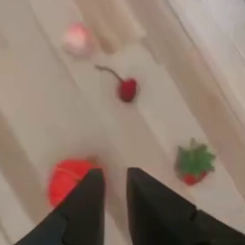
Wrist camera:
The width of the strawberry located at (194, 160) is 4.2 cm.
